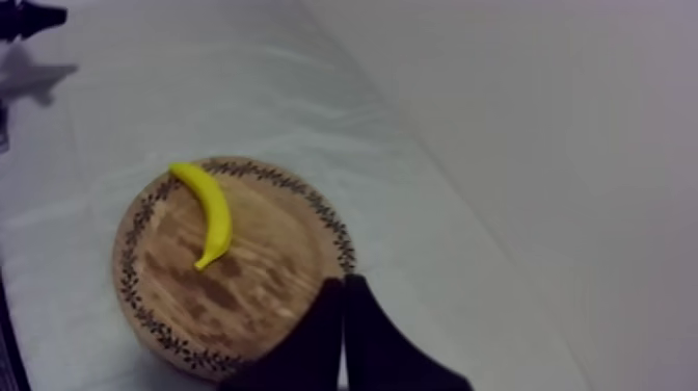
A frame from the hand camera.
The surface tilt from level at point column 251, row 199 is 3°.
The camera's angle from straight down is 38°.
